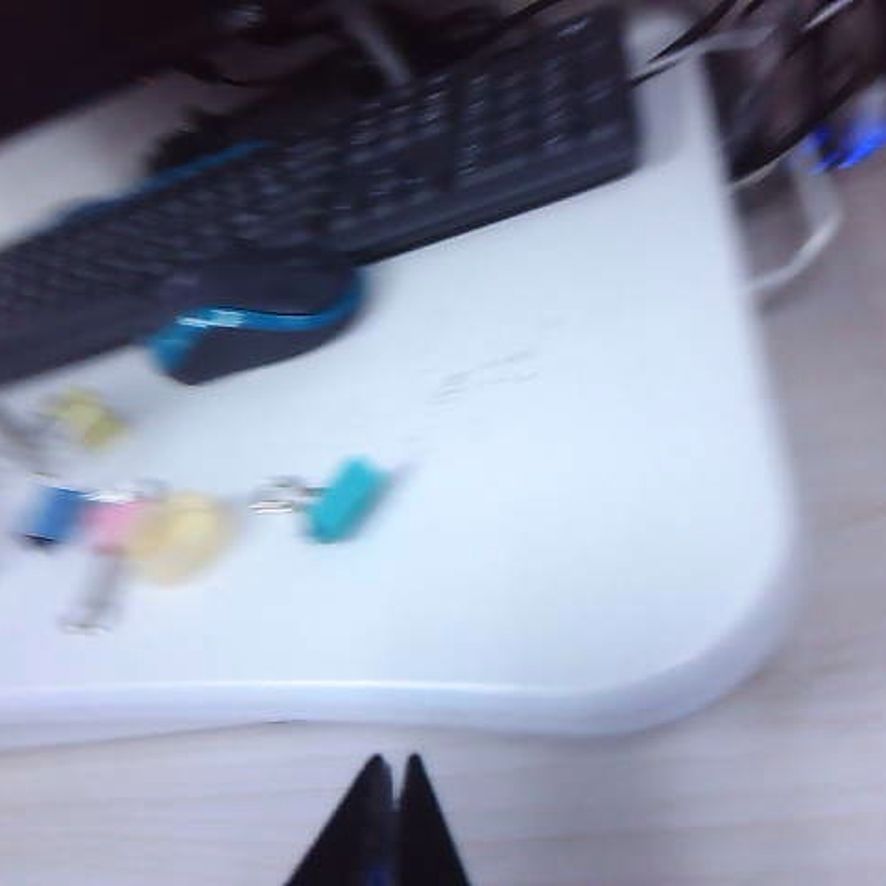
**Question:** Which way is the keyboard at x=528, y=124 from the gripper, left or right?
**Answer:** right

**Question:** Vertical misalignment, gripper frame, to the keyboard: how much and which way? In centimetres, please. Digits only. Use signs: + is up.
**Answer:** 0.7

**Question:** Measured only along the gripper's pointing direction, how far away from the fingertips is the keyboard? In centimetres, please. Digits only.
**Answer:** 32.6

